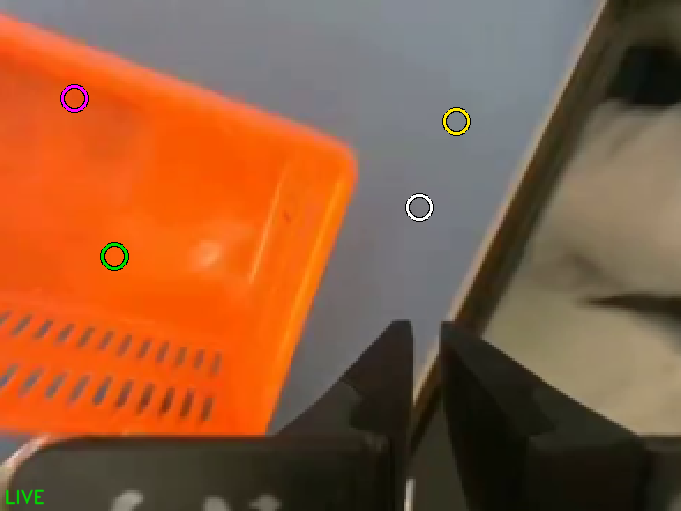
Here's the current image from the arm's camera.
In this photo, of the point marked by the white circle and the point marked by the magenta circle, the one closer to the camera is the point marked by the magenta circle.
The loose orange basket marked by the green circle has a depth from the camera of 21 cm.
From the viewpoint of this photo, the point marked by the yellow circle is 22 cm away.
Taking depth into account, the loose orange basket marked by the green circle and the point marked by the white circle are 14 cm apart.
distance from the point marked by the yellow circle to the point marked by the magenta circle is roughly 16 cm
